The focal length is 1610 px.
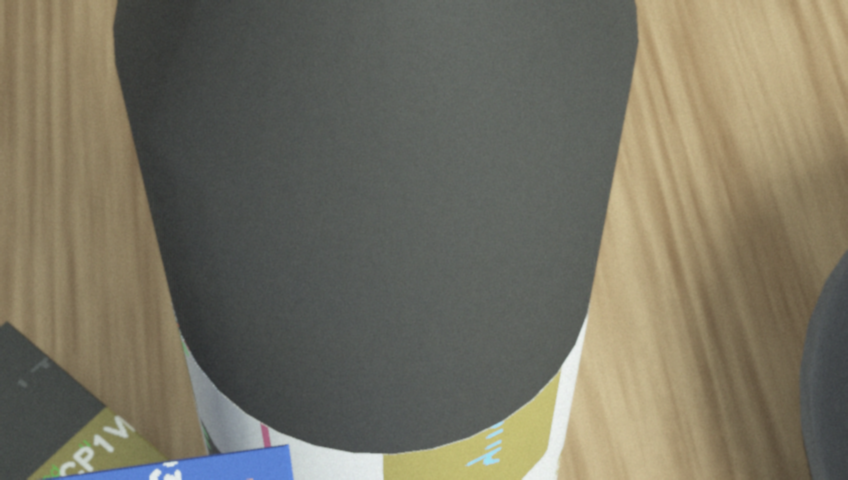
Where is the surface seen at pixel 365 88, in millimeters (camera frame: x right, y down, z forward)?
(-9, -22, 235)

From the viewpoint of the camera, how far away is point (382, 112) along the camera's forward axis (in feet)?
0.78

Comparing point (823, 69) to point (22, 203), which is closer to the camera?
point (22, 203)

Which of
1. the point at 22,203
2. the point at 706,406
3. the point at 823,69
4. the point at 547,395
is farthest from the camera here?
the point at 823,69

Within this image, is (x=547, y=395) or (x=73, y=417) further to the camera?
(x=73, y=417)

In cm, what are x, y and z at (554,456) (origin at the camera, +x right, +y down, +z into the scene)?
(3.0, 4.9, 36.8)

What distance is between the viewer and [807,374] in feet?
1.44

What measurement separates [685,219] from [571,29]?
28.9 centimetres

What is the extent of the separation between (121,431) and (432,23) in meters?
0.25

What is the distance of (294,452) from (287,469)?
0.05 m

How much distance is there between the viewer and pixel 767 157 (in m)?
0.54

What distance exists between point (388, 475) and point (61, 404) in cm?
16.7

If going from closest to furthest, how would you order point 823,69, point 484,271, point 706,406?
point 484,271, point 706,406, point 823,69

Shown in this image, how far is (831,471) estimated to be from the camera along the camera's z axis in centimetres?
44.9

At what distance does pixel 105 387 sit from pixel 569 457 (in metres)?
0.14

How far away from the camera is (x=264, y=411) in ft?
1.01

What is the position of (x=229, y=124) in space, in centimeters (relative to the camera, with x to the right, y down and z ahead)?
(-2.9, -1.7, 24.4)

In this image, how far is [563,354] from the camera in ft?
1.04

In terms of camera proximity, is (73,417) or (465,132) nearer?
(465,132)

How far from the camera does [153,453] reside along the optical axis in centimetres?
44.9

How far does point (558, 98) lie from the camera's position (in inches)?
9.76

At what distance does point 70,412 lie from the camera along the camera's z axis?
0.46 m
